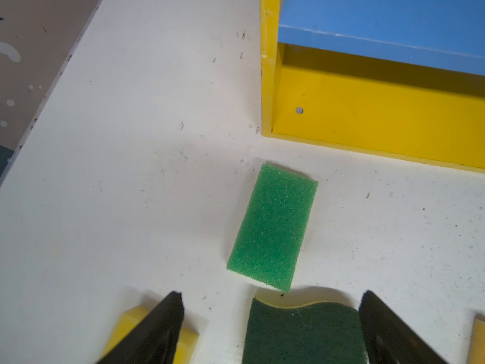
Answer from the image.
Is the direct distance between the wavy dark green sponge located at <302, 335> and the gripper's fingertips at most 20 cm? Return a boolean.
True
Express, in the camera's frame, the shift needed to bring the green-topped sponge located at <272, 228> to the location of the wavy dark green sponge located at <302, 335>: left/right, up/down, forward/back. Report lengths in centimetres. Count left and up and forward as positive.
[-2.6, -8.4, -3.0]
